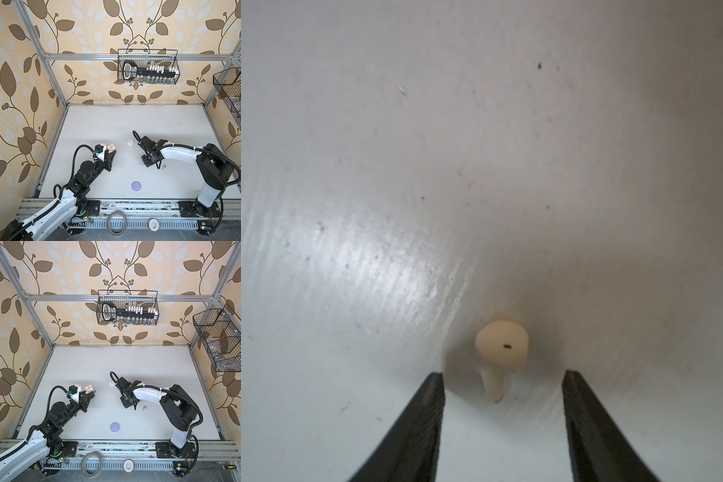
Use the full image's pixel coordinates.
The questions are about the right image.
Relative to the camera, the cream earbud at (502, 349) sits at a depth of 97 mm.
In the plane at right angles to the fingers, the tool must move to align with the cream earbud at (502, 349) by 1 mm to the right and 10 mm up.
